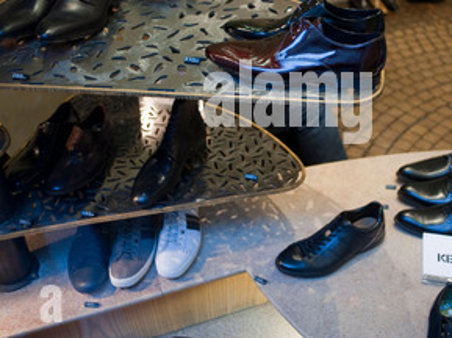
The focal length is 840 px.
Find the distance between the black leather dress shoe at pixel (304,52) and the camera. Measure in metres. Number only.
1.396
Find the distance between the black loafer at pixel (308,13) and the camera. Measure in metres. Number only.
1.470
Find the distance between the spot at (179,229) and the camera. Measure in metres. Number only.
1.771
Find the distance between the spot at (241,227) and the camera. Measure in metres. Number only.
1.815
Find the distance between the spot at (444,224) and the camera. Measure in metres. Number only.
1.751
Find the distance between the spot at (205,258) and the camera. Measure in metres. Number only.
1.751
